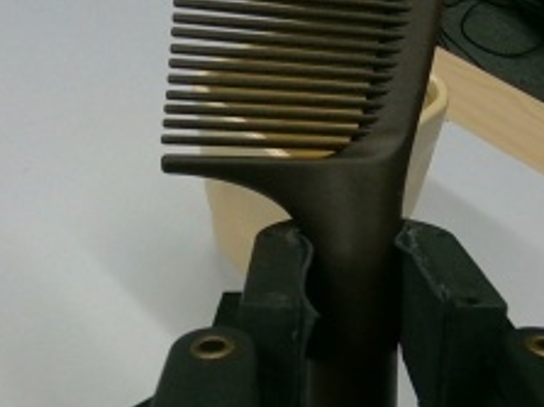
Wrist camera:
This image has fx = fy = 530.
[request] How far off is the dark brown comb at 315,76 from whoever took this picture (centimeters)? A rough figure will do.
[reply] 10 centimeters
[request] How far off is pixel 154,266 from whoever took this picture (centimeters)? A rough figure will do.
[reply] 28 centimeters
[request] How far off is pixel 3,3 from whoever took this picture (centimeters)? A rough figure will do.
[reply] 44 centimeters
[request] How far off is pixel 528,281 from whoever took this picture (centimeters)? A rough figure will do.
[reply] 28 centimeters
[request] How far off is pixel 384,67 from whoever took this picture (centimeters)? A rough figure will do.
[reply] 10 centimeters
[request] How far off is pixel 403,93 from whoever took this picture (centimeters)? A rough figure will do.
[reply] 10 centimeters
